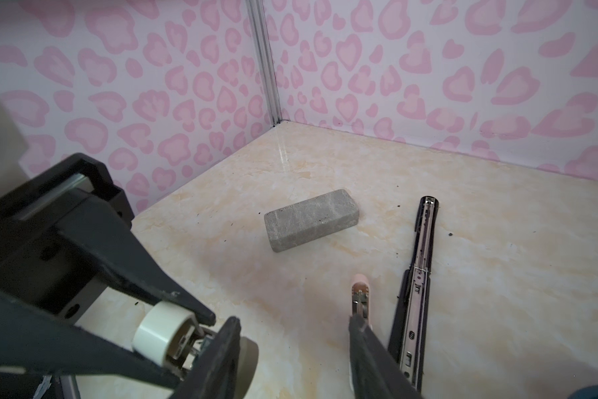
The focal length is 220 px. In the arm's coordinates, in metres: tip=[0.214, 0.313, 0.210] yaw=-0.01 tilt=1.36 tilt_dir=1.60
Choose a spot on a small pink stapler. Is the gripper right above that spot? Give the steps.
Small pink stapler: pixel (359, 293)
Where the gripper would land: below the picture
Offset right in the picture ≈ 0.052 m
Offset up in the picture ≈ 0.090 m
Picture right, in the arm's axes = (cos(yaw), sin(yaw)) = (cos(-0.01), sin(-0.01)) = (1.000, -0.010)
Picture up, in the arm's axes = (-sin(yaw), cos(yaw)) = (0.010, 1.000)
Move = offset right × picture right + offset up × picture up = 0.052 × (1.000, -0.010) + 0.090 × (0.010, 1.000) = (0.053, 0.089) m
Target = tip + move = (0.214, 0.313) + (0.053, 0.089) = (0.267, 0.402) m
Distance to move = √(0.053² + 0.089²) = 0.104 m
Lined up (within 0.02 m)? 0.104 ≥ 0.02, so no
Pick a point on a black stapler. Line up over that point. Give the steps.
Black stapler: pixel (421, 263)
Where the gripper would land: below the picture
Offset right in the picture ≈ 0.146 m
Offset up in the picture ≈ 0.139 m
Picture right, in the arm's axes = (cos(yaw), sin(yaw)) = (cos(-0.01), sin(-0.01)) = (1.000, -0.010)
Picture up, in the arm's axes = (-sin(yaw), cos(yaw)) = (0.010, 1.000)
Move = offset right × picture right + offset up × picture up = 0.146 × (1.000, -0.010) + 0.139 × (0.010, 1.000) = (0.147, 0.138) m
Target = tip + move = (0.214, 0.313) + (0.147, 0.138) = (0.361, 0.451) m
Distance to move = √(0.147² + 0.138²) = 0.202 m
Lined up already (within 0.02 m)? 0.202 ≥ 0.02, so no
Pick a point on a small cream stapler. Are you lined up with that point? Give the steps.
Small cream stapler: pixel (158, 332)
Where the gripper would land: below the picture
Offset right in the picture ≈ -0.055 m
Offset up in the picture ≈ -0.001 m
Picture right, in the arm's axes = (cos(yaw), sin(yaw)) = (cos(-0.01), sin(-0.01)) = (1.000, -0.010)
Picture up, in the arm's axes = (-sin(yaw), cos(yaw)) = (0.010, 1.000)
Move = offset right × picture right + offset up × picture up = -0.055 × (1.000, -0.010) + (-0.001) × (0.010, 1.000) = (-0.055, 0.000) m
Target = tip + move = (0.214, 0.313) + (-0.055, 0.000) = (0.159, 0.313) m
Distance to move = √((-0.055)² + 0.000²) = 0.055 m
Lined up (within 0.02 m)? 0.055 ≥ 0.02, so no
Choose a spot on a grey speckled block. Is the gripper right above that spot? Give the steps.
Grey speckled block: pixel (310, 221)
Where the gripper would land: below the picture
Offset right in the picture ≈ 0.004 m
Offset up in the picture ≈ 0.229 m
Picture right, in the arm's axes = (cos(yaw), sin(yaw)) = (cos(-0.01), sin(-0.01)) = (1.000, -0.010)
Picture up, in the arm's axes = (-sin(yaw), cos(yaw)) = (0.010, 1.000)
Move = offset right × picture right + offset up × picture up = 0.004 × (1.000, -0.010) + 0.229 × (0.010, 1.000) = (0.006, 0.229) m
Target = tip + move = (0.214, 0.313) + (0.006, 0.229) = (0.220, 0.542) m
Distance to move = √(0.006² + 0.229²) = 0.229 m
Lined up (within 0.02 m)? 0.229 ≥ 0.02, so no
